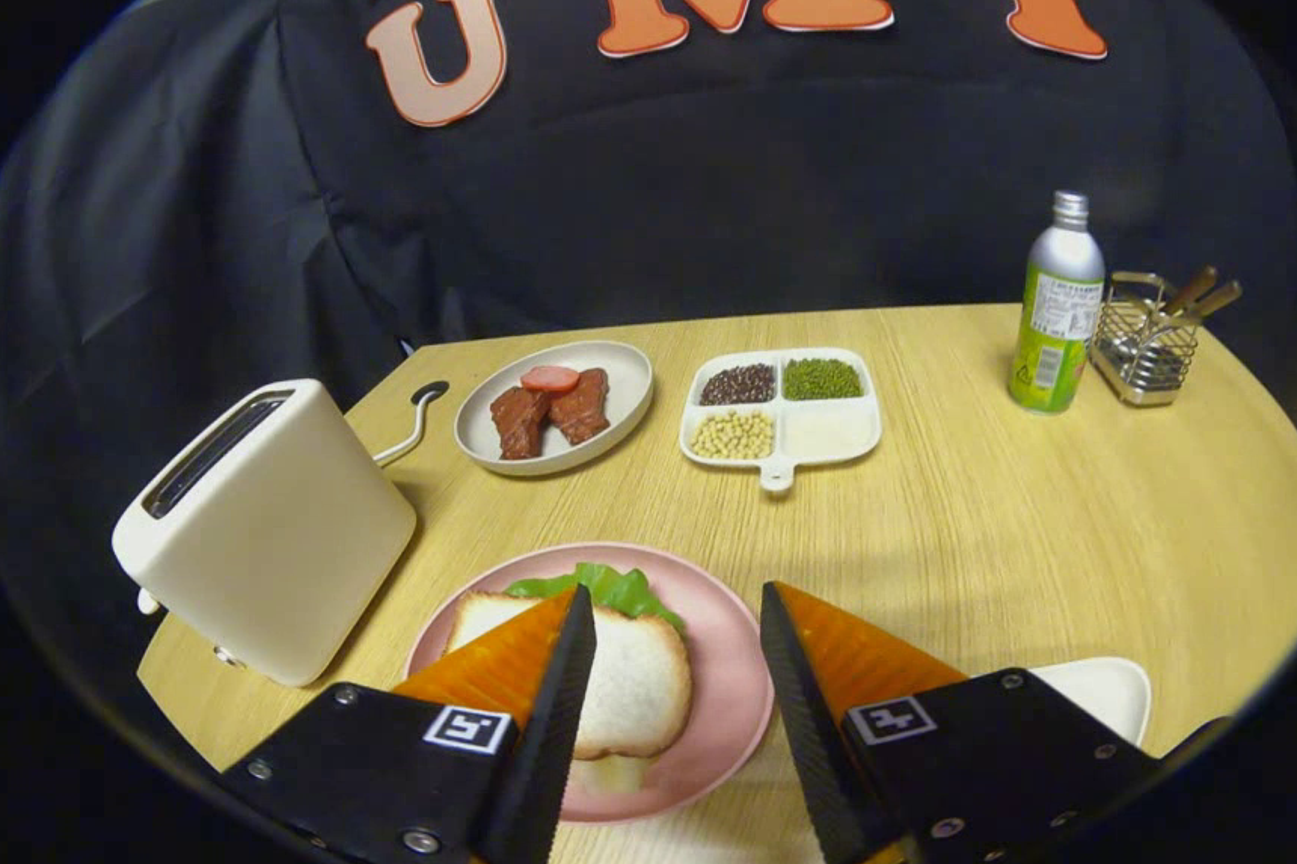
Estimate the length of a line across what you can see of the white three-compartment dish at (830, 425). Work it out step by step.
True size ≈ 15.9 cm
Opposite edges: (681, 428), (879, 413)
Size in pixels = √((879 − 681)² + (428 − 413)²) = 199 px
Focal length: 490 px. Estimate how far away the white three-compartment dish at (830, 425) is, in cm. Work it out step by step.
Depth = focal length × true size / size in pixels = 490 × 15.9 / 199 = 39.2 cm
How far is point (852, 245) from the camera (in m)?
0.562
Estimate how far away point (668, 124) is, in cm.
53.7
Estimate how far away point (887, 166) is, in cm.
48.6
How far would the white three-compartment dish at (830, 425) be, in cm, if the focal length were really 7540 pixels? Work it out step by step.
Depth = focal length × true size / size in pixels = 7540 × 15.9 / 199 = 602.4 cm
